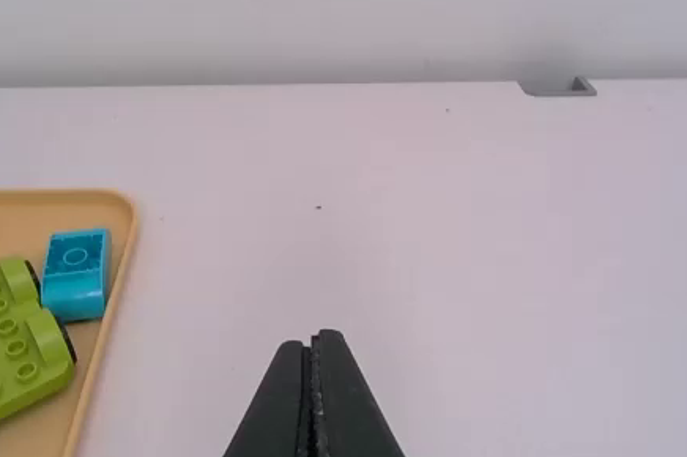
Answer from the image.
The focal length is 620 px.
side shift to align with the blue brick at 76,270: Left: 5 inches.
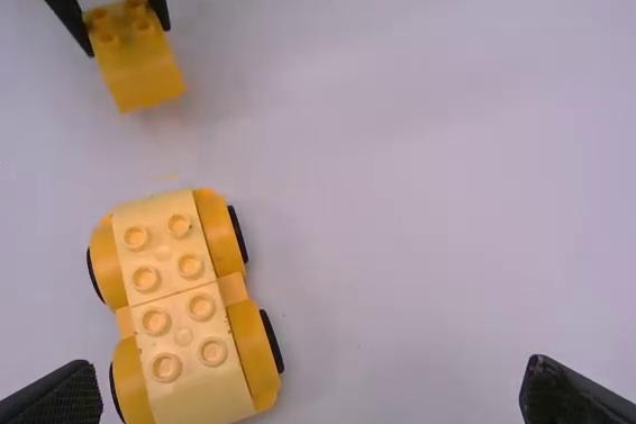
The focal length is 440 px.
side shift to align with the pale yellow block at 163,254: Left: 2 inches.
